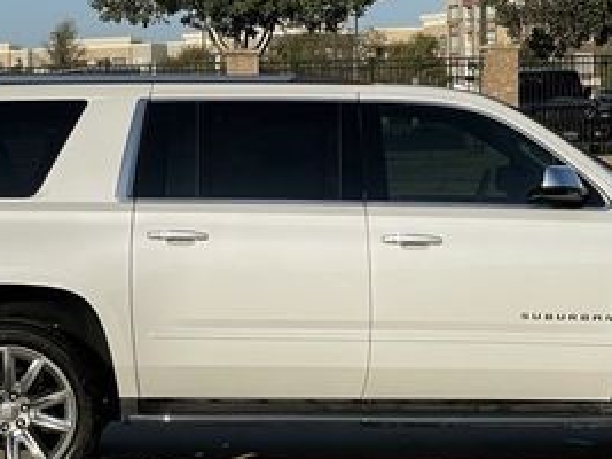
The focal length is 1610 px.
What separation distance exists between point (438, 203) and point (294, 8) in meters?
39.1

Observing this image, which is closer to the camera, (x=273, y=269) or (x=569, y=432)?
(x=273, y=269)

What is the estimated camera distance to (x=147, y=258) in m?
7.22

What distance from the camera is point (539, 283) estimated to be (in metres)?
7.18

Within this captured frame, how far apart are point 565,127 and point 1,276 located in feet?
92.4

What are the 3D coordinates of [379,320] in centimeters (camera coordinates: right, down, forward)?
(33, 41, 718)

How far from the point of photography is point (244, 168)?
743 centimetres

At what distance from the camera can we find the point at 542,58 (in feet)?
114

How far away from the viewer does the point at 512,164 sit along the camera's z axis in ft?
24.5

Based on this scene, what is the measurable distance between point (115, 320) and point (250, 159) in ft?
3.17

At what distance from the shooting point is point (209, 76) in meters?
7.67

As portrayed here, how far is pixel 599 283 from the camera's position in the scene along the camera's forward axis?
720 centimetres

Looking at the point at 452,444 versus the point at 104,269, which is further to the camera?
the point at 452,444

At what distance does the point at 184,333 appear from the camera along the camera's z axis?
724 cm

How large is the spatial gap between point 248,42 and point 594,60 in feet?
48.4

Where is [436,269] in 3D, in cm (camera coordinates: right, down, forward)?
(58, 18, 716)

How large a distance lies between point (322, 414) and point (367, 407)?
21 cm

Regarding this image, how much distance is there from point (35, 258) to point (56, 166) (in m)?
0.46

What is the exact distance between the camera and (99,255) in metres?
7.24

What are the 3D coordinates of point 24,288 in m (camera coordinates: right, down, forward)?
(-1.30, 0.27, 7.40)
